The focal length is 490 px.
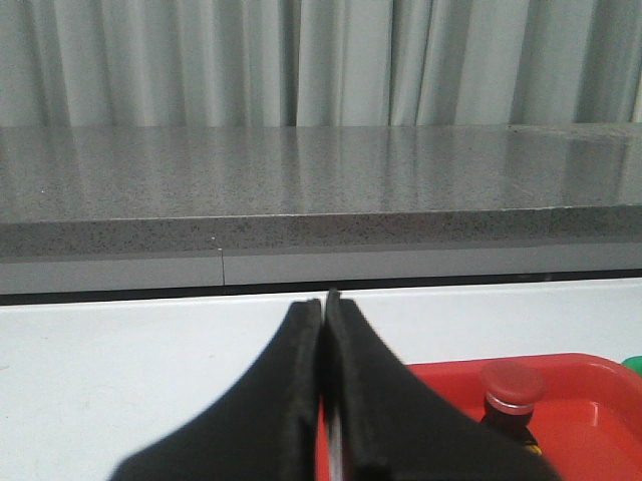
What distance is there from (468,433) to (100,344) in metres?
0.488

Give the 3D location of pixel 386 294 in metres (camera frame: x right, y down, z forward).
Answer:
(0.076, 0.089, 0.579)

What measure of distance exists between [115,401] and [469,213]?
1.327ft

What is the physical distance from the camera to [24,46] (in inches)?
38.98

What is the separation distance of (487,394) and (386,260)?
0.945ft

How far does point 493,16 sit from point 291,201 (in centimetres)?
68.6

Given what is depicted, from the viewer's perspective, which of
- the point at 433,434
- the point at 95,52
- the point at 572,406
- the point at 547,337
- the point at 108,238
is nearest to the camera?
the point at 433,434

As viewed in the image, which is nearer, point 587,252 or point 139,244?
point 139,244

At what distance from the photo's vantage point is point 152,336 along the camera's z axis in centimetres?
49.3

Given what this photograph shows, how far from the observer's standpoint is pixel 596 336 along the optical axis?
493mm

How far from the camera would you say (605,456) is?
35.0 cm

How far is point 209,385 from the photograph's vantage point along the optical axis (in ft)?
1.393

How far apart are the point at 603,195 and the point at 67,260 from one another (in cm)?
63.3

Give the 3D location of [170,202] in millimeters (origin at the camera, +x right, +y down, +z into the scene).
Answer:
(-179, -18, 583)

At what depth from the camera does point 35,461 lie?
34.9 centimetres

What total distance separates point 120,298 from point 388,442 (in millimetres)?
565

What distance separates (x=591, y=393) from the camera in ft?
1.316

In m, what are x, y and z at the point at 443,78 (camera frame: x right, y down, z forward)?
(0.258, -0.296, 1.046)

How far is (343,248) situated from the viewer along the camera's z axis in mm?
570

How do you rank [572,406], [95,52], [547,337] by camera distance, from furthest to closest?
[95,52]
[547,337]
[572,406]

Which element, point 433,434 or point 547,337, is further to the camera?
point 547,337

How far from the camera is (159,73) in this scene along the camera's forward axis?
1.008m

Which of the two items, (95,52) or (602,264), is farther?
(95,52)
